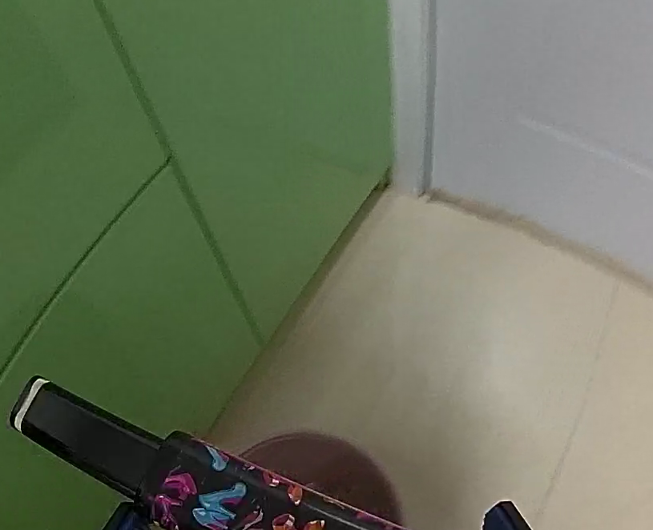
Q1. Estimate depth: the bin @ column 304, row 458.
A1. The camera is 0.503 m from the bin @ column 304, row 458.

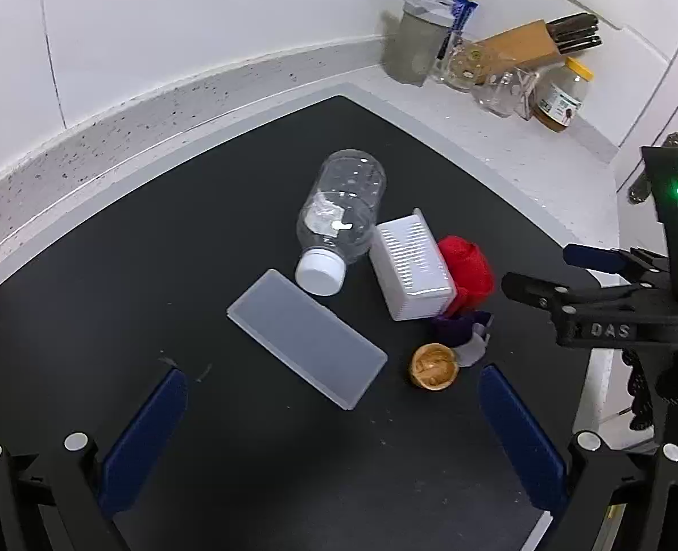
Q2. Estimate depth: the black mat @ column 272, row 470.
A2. The camera is 0.185 m from the black mat @ column 272, row 470.

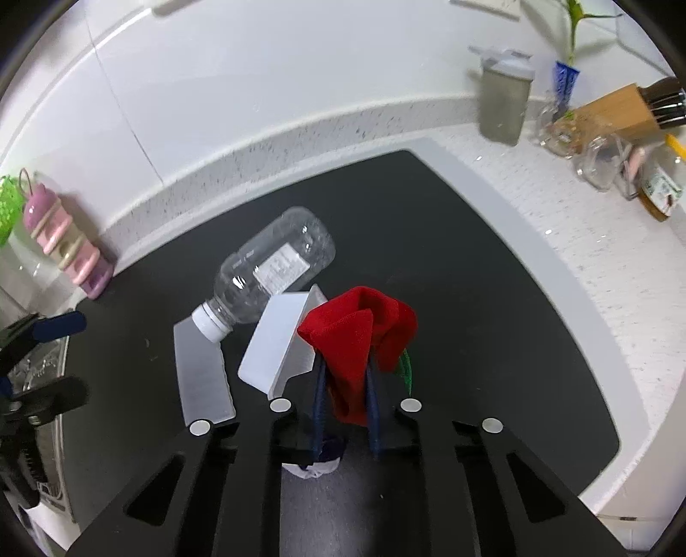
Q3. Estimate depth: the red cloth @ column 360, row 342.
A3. The camera is 0.106 m from the red cloth @ column 360, row 342.

